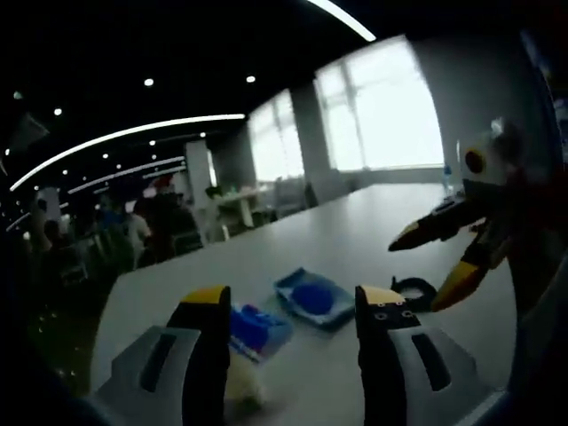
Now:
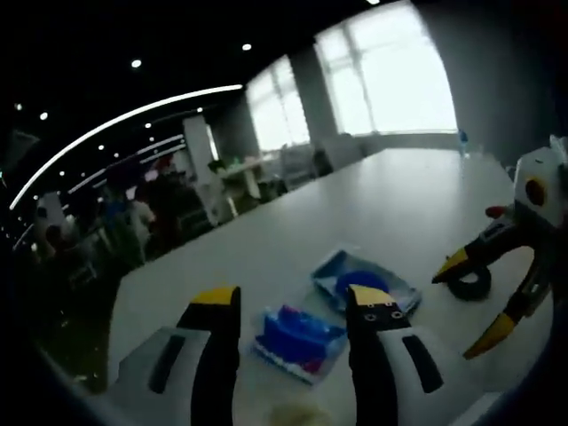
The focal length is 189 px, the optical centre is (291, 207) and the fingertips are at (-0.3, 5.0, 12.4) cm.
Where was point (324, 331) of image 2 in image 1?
[271, 322]
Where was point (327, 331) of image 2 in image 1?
[273, 322]
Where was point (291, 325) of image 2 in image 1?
[252, 317]
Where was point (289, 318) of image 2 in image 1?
[251, 312]
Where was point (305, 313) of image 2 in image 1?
[263, 310]
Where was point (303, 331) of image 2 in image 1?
[259, 321]
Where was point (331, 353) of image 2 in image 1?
[274, 337]
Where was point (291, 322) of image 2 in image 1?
[252, 315]
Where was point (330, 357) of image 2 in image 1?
[273, 340]
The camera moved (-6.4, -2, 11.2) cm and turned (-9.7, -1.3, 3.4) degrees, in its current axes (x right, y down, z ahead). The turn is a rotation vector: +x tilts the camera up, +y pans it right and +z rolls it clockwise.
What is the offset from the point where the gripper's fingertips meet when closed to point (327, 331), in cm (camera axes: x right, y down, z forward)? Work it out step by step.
In image 1: (273, 322)
Lens distortion: large, but it has little effect on this depth
Corrected for the turn = (273, 322) rotated by (9.7, 1.3, -3.4) degrees = (284, 282)
Disparity in y = 282 - 331 = -49 px
Pixels from centre = 282 - 207 = 75 px
Depth = (focal length · move down - pixels from centre · move ahead) / disparity = (189 · (-2) - 75 · 11.2) / (-49) = (-378 - 840) / (-49) = -1218 / (-49) = 24.9 cm
Right of the camera ≈ 5.6 cm
Down from the camera ≈ 19.6 cm
From the fingertips = (right, down, depth) - fingertips = (5.6, 19.6, 24.9) - (-0.3, 5.0, 12.4) = (5.9, 14.6, 12.5) cm
Between the fingers? no
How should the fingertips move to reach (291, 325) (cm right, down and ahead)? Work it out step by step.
In image 1: (252, 317)
Lens distortion: large, but it has little effect on this depth
Corrected for the turn = (252, 317) rotated by (9.7, 1.3, -3.4) degrees = (264, 279)
Disparity in y = 279 - 325 = -46 px
Pixels from centre = 279 - 207 = 72 px
Depth = (focal length · move down - pixels from centre · move ahead) / disparity = (189 · (-2) - 72 · 11.2) / (-46) = (-378 - 806.4) / (-46) = -1184.4 / (-46) = 25.7 cm
Right of the camera ≈ -0.1 cm
Down from the camera ≈ 18.6 cm
From the fingertips = (right, down, depth) - fingertips = (-0.1, 18.6, 25.7) - (-0.3, 5.0, 12.4) = (0.2, 13.6, 13.3) cm
Between the fingers? no
